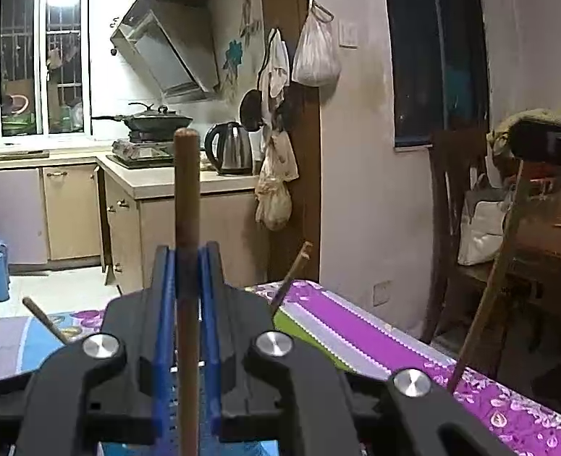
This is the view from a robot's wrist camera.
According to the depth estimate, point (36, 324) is 0.6 m from the camera.
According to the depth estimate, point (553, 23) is 1.8 m from the camera.
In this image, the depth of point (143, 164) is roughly 2.1 m.
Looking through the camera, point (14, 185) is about 2.5 m away.
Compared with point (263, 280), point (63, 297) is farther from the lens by 0.5 m.
